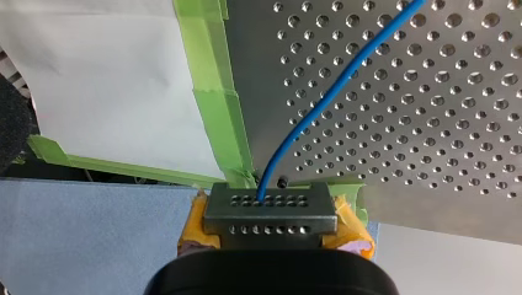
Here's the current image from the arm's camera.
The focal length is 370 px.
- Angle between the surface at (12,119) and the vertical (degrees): 9
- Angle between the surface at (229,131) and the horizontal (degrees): 5
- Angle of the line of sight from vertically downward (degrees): 53
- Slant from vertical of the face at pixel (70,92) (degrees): 83
